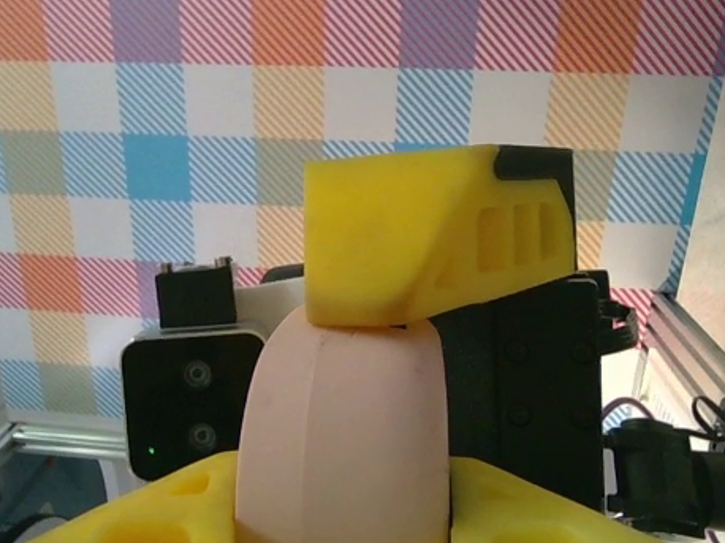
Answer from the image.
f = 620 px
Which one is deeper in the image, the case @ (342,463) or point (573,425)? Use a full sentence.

Of the two, point (573,425) and the case @ (342,463), the farther is point (573,425).

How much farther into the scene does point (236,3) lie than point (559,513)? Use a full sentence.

Measured from the camera, point (236,3) sits behind point (559,513) by 63.8 centimeters.

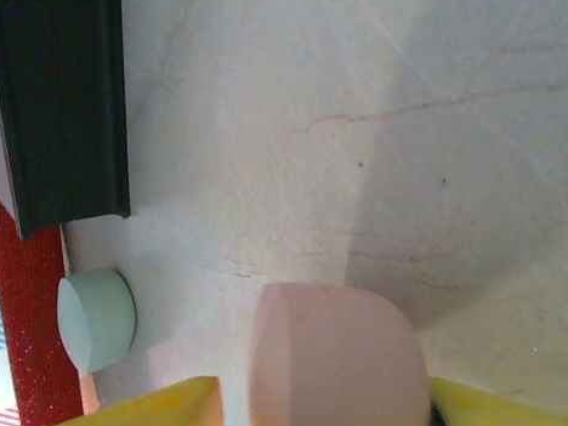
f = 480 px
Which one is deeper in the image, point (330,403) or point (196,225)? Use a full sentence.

Of the two, point (196,225) and point (330,403), the farther is point (196,225).

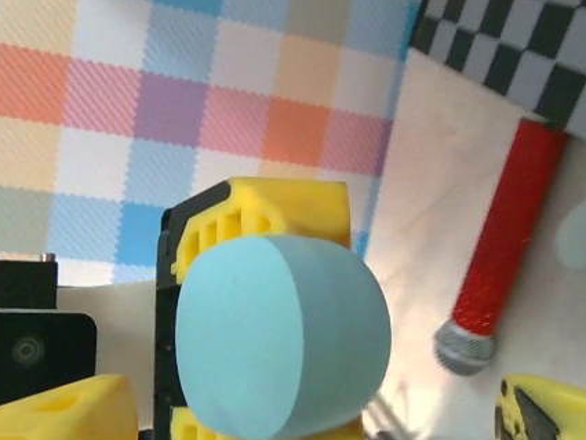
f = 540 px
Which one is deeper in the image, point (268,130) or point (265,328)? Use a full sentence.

Of the two, point (265,328) and point (268,130), the farther is point (268,130).

